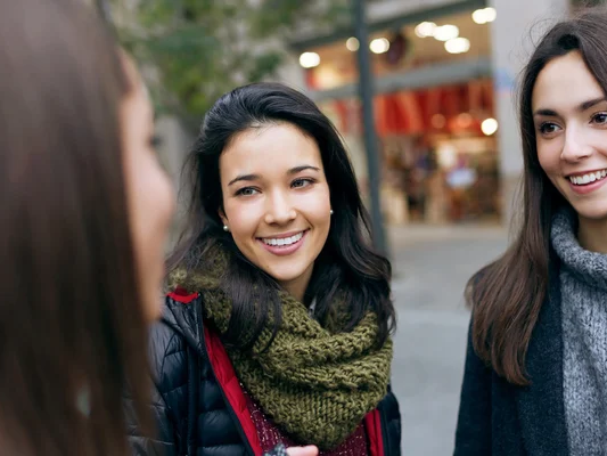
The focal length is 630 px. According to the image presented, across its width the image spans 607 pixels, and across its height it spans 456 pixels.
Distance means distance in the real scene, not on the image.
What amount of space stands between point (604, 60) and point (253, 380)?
1.26m

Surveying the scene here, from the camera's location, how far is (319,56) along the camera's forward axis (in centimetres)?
1202

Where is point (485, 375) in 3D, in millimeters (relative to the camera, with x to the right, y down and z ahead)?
(581, 470, 2002)

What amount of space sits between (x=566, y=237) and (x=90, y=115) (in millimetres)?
1518

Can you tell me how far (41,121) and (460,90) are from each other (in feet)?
38.0

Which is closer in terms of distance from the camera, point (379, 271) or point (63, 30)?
point (63, 30)

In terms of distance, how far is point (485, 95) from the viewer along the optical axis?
11.3 m

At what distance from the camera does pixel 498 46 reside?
918 cm

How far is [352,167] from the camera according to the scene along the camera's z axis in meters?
2.00

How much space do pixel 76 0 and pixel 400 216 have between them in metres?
12.9

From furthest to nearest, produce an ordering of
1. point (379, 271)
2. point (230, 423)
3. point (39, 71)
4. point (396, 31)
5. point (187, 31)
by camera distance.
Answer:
1. point (396, 31)
2. point (187, 31)
3. point (379, 271)
4. point (230, 423)
5. point (39, 71)

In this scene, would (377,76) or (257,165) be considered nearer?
(257,165)

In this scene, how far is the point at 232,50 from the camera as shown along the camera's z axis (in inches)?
307

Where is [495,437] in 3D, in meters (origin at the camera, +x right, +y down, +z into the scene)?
(0.59, 0.64, 1.93)

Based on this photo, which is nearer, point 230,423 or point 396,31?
point 230,423

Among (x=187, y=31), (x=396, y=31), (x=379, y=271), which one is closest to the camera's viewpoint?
(x=379, y=271)

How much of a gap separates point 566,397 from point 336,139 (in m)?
0.98

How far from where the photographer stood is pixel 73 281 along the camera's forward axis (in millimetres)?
765

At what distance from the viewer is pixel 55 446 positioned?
78 cm

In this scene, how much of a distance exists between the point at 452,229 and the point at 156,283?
11.7 m

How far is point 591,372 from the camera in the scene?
1.74m

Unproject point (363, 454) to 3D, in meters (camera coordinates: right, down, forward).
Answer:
(0.18, 0.67, 1.86)

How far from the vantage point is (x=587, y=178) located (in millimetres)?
1705
